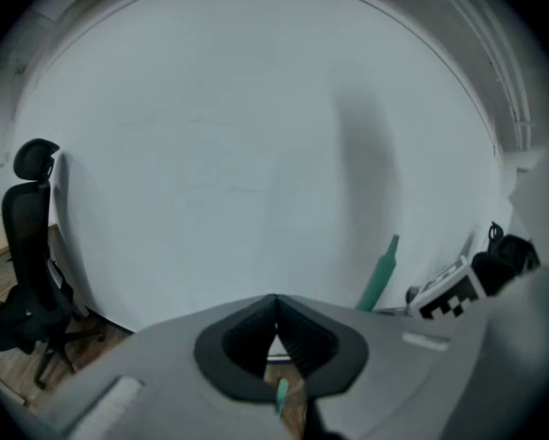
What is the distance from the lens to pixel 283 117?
1.150 feet

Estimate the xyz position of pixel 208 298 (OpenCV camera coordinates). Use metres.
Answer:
(-0.250, 0.301, 0.467)

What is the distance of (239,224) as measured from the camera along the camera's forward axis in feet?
1.338

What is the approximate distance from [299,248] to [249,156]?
0.313 m

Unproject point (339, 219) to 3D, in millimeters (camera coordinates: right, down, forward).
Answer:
(207, -3, 436)

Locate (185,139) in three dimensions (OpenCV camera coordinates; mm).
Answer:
(-249, -232, 334)

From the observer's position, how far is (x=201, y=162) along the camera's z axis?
14.07 inches

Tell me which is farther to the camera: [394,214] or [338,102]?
[394,214]

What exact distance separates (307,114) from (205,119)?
28.5 centimetres

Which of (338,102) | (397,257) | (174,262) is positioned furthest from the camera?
(397,257)

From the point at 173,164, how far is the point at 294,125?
36.4 cm

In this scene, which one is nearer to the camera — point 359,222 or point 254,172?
point 254,172

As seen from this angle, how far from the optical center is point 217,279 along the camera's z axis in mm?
449

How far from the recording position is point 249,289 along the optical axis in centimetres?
46.6

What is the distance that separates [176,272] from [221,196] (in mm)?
323

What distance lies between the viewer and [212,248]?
0.415 m

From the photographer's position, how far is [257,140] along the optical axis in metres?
0.360

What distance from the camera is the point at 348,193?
42.1 cm

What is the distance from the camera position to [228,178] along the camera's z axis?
1.238ft

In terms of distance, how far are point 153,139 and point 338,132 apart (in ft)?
1.816

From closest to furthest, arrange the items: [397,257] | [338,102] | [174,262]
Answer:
[338,102] → [174,262] → [397,257]

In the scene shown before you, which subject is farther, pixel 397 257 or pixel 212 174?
pixel 397 257

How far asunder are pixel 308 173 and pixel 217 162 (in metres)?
0.258
